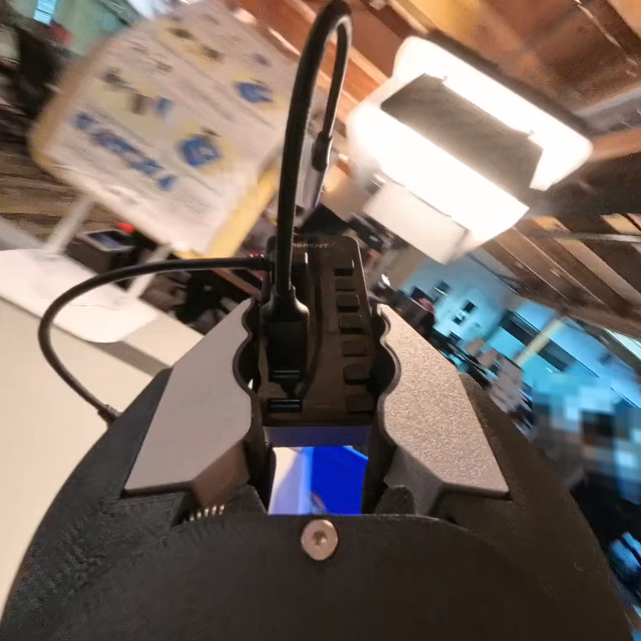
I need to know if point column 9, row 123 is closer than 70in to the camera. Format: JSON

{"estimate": false}

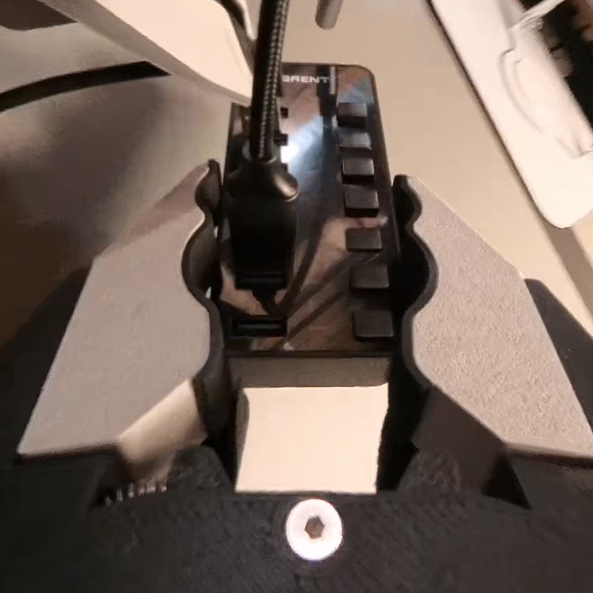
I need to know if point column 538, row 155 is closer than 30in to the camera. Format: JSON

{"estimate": true}

